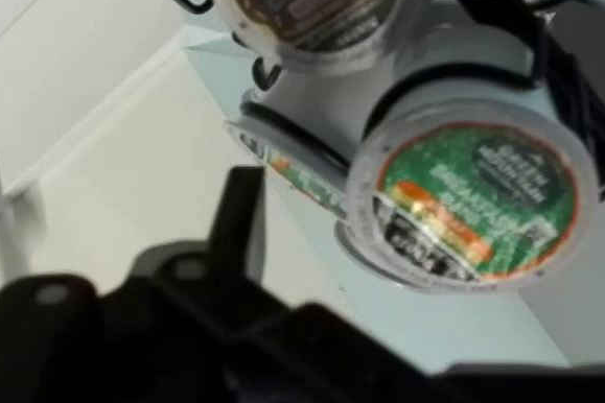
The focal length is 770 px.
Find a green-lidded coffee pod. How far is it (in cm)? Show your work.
Location: (479, 205)
Opposite edges: (429, 289), (530, 54)
Size in pixels = √((530 − 429)² + (289 − 54)²) = 256 px
Physical size ≈ 5.5 cm
Depth = focal length × physical size / size in pixels = 770 × 5.5 / 256 = 16.5 cm
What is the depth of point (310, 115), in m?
0.191
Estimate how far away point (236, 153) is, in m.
0.554
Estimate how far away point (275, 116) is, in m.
0.193
